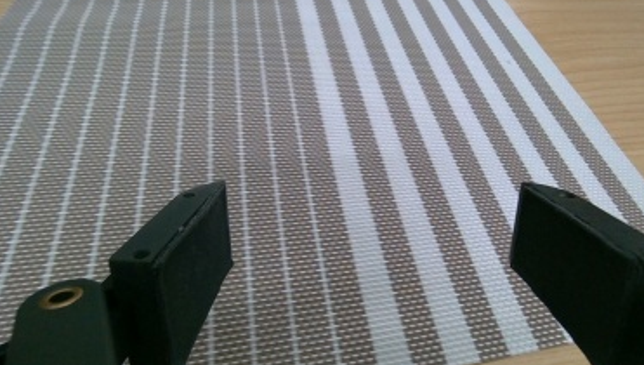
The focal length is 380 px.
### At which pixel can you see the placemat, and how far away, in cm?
(318, 148), 17 cm

